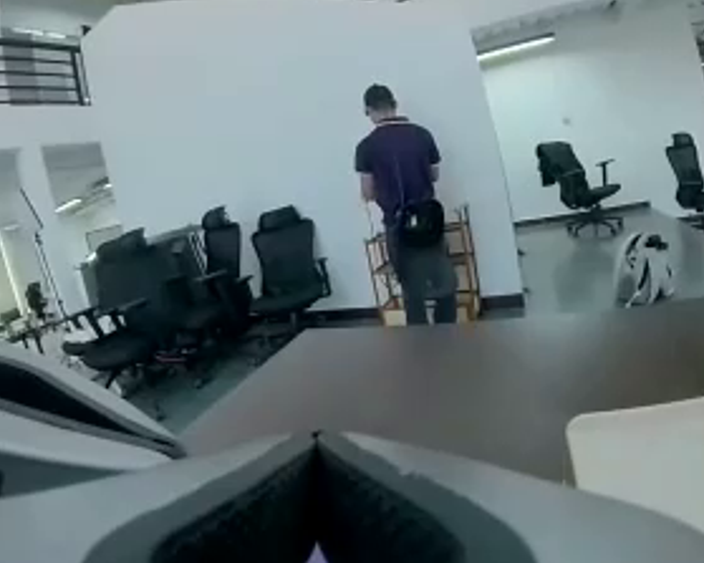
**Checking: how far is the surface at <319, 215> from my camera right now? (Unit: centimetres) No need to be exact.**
Approx. 300 cm

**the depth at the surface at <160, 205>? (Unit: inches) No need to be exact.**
Approx. 141 in

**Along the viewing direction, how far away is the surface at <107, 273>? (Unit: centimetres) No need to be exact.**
Approx. 262 cm

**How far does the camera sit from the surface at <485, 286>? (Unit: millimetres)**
Approx. 2708 mm

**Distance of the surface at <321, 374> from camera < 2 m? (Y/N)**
Y

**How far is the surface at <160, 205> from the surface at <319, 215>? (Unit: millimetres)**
Approx. 1835 mm

